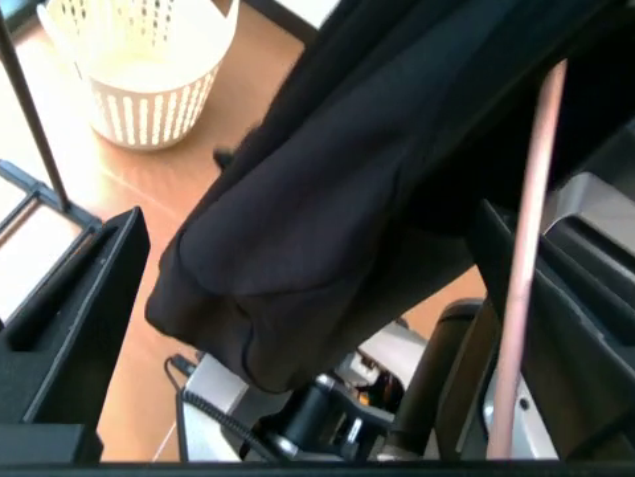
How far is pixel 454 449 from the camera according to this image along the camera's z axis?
12.02 inches

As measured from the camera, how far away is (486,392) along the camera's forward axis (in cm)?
31.7

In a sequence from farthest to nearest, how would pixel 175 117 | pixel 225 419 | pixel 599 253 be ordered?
pixel 175 117
pixel 225 419
pixel 599 253

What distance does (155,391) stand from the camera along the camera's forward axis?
0.989 metres

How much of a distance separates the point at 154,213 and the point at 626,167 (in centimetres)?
101.1

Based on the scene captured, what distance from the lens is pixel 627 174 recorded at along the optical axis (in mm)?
415

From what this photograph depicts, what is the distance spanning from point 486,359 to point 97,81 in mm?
890

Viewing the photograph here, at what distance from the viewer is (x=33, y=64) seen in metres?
1.140

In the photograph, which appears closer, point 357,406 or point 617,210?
point 617,210

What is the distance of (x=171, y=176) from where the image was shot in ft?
3.868

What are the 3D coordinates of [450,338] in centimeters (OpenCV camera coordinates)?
(12.8, 9.8, 43.0)

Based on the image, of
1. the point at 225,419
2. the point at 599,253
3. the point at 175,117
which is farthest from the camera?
the point at 175,117

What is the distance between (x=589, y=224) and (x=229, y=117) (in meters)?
1.125

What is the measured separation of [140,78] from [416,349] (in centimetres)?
105.0

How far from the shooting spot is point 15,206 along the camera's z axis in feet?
3.262

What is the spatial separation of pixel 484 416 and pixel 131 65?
1.286 m

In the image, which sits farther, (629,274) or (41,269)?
(41,269)

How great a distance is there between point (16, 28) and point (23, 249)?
0.675 meters

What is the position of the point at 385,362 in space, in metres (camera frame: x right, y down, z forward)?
(0.149, 0.277, 0.975)

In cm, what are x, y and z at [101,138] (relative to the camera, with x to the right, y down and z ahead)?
(-60.3, -27.9, 113.9)

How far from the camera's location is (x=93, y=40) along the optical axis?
1079 mm

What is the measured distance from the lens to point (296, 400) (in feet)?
2.930

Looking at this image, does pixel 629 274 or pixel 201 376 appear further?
pixel 201 376
